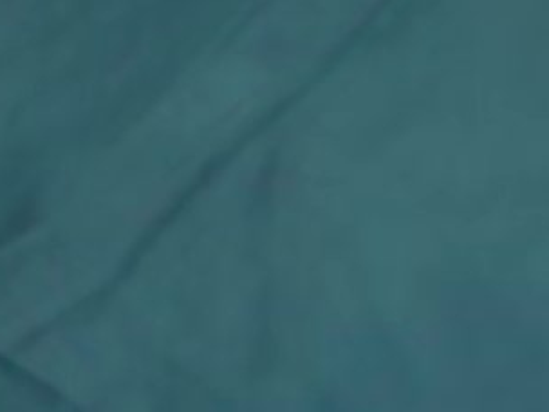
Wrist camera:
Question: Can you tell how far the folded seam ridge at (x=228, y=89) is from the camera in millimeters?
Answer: 250 mm

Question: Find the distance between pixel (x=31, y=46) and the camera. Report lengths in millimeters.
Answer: 258 mm

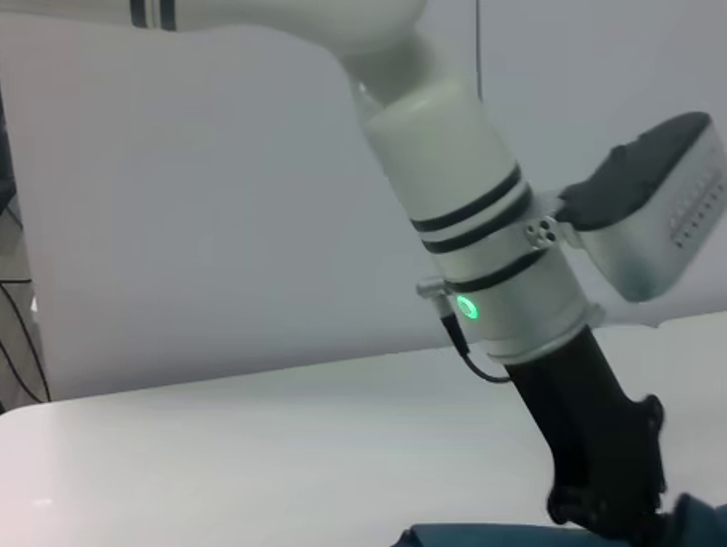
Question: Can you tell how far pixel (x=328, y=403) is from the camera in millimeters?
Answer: 768 mm

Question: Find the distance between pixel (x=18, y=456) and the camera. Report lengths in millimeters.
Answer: 723 mm

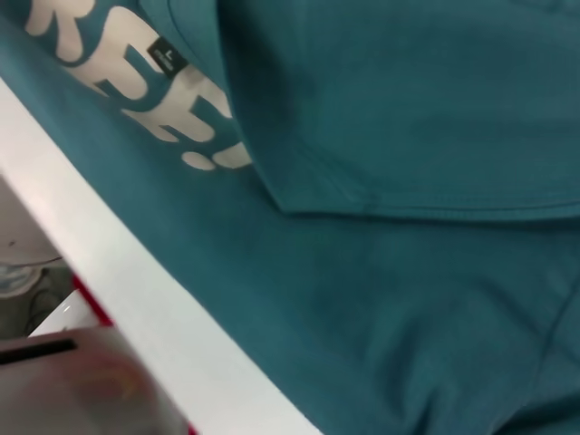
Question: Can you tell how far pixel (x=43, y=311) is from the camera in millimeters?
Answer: 1156 mm

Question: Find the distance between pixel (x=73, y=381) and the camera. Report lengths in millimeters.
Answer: 601 mm

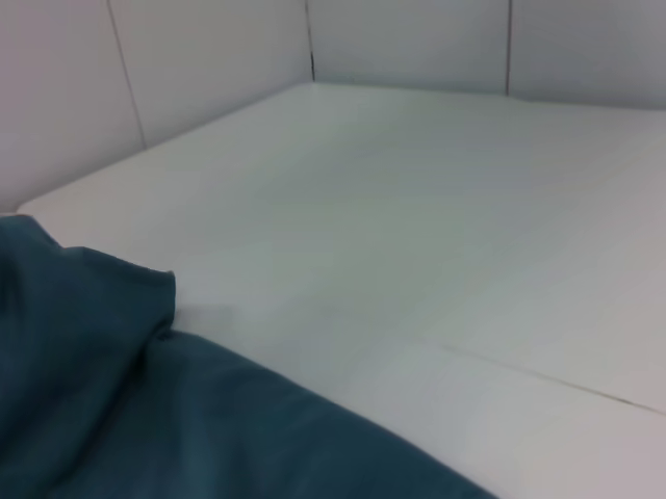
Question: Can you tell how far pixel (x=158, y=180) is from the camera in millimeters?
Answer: 778 mm

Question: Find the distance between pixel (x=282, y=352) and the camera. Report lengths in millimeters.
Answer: 448 mm

